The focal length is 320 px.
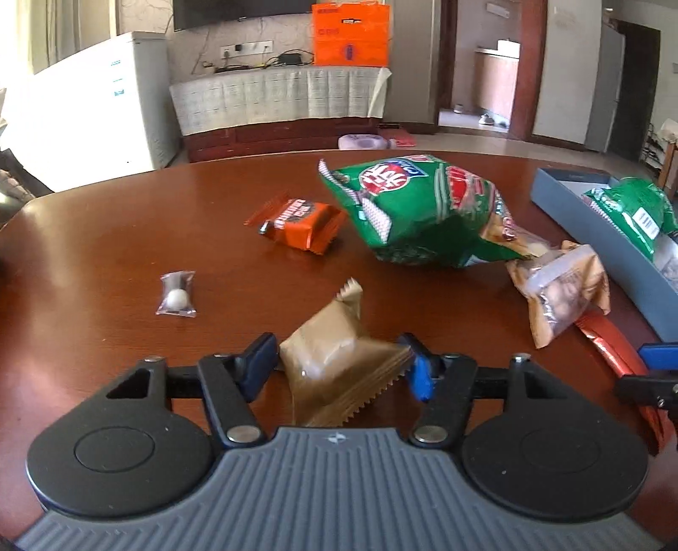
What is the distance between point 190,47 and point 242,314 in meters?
2.179

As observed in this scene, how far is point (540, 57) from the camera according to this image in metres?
1.731

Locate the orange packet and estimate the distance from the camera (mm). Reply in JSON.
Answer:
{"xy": [303, 227], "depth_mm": 225}

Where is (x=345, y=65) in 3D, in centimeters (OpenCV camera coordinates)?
(2.9, -107.8, 145.9)

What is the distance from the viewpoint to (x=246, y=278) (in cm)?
21.1

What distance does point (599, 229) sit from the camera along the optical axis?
0.211m

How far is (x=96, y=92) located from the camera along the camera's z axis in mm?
1070

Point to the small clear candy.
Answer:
[176,295]

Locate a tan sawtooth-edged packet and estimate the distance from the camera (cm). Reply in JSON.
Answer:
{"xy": [334, 363], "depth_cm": 11.0}

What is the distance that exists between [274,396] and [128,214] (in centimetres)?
28.5

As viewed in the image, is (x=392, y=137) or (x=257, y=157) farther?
(x=392, y=137)

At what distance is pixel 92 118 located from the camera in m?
1.153

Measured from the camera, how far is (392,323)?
181 millimetres

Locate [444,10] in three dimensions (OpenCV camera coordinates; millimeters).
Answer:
(710, -1729, 1518)

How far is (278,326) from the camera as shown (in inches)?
7.01

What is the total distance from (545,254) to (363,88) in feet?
5.414

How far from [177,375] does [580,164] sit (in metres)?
2.890

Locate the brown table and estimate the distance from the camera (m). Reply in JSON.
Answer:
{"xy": [126, 237], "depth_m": 0.254}

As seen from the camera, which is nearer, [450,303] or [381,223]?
[381,223]

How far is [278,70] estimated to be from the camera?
142.3 centimetres

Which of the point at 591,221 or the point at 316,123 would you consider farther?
the point at 316,123
